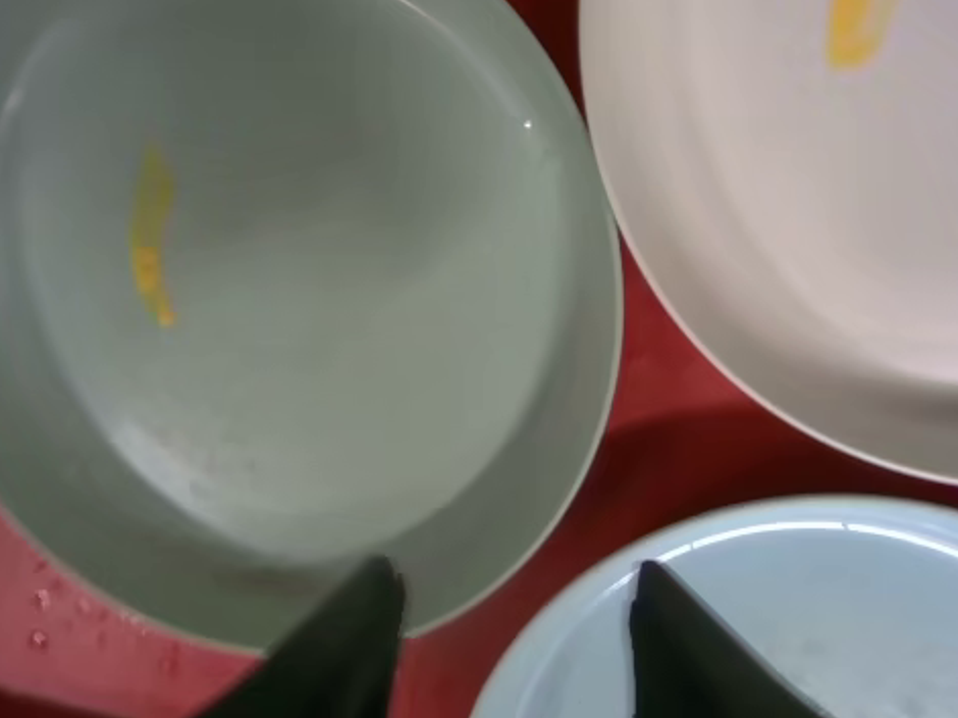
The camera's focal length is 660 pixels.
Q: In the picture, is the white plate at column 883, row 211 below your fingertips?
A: no
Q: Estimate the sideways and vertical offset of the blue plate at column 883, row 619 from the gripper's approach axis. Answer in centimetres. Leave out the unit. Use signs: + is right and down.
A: (+9.5, +6.1)
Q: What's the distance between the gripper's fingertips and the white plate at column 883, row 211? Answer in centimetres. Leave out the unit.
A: 11.9
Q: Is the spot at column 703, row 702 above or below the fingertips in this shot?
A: below
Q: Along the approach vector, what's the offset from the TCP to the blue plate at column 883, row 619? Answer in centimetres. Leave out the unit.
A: 5.3
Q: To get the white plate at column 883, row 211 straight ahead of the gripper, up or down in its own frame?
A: up
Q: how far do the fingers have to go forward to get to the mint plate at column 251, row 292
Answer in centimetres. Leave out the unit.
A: 10.0
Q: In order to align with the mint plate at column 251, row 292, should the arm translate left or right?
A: left
